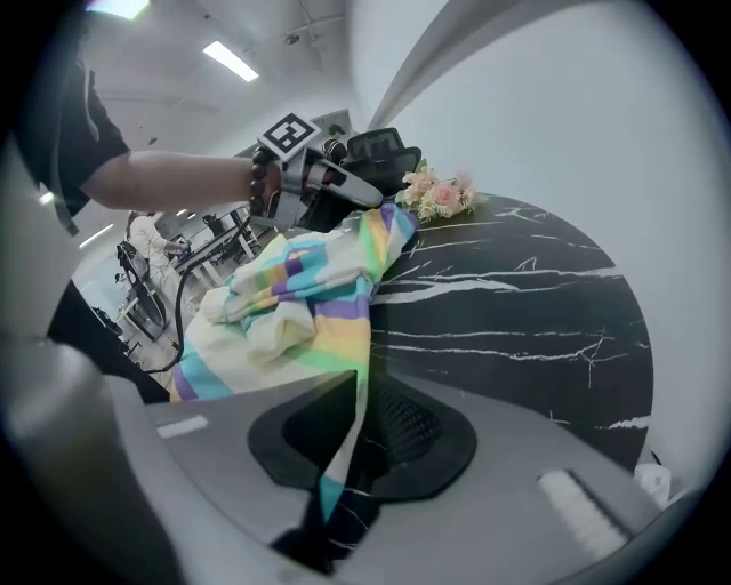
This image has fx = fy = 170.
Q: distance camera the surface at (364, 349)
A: Roughly 13.5 centimetres.
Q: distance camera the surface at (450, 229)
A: Roughly 27.9 centimetres.
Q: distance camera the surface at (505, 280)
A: Roughly 16.0 centimetres.
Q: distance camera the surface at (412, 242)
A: Roughly 27.1 centimetres.
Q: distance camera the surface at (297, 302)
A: Roughly 16.7 centimetres.
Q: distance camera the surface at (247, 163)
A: Roughly 17.0 centimetres.
